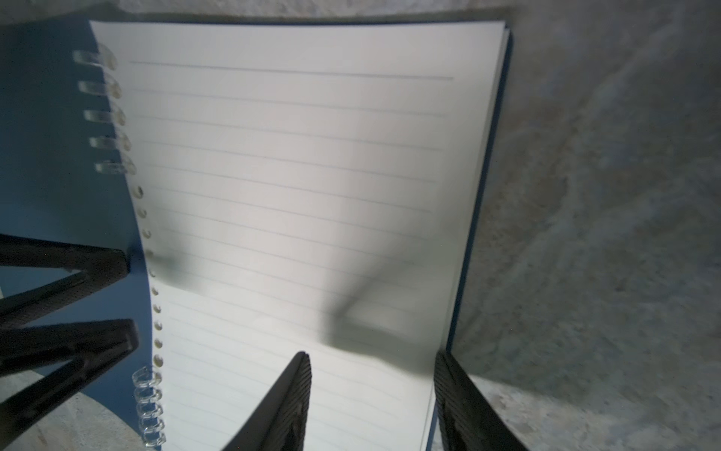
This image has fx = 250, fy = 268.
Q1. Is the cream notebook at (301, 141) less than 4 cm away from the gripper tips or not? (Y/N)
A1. N

